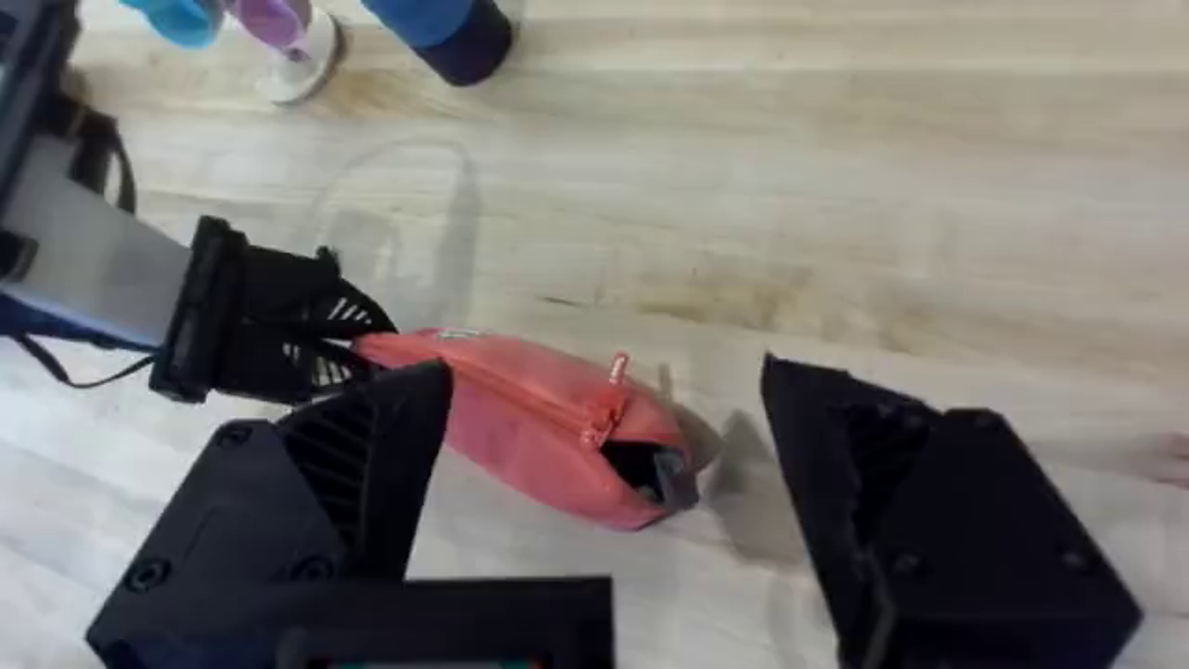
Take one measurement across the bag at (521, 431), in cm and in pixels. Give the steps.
Physical size ≈ 8.5 cm
Edges: (505, 482), (549, 349)
Size in pixels = √((549 − 505)² + (482 − 349)²) = 140 px
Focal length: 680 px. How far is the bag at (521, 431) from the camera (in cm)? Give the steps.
Distance = focal length × physical size / size in pixels = 680 × 8.5 / 140 = 41.3 cm
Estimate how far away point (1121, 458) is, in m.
0.346
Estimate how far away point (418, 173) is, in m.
0.565
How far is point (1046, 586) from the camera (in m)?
0.101
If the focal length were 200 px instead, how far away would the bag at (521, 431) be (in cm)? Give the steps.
Distance = focal length × physical size / size in pixels = 200 × 8.5 / 140 = 12.1 cm
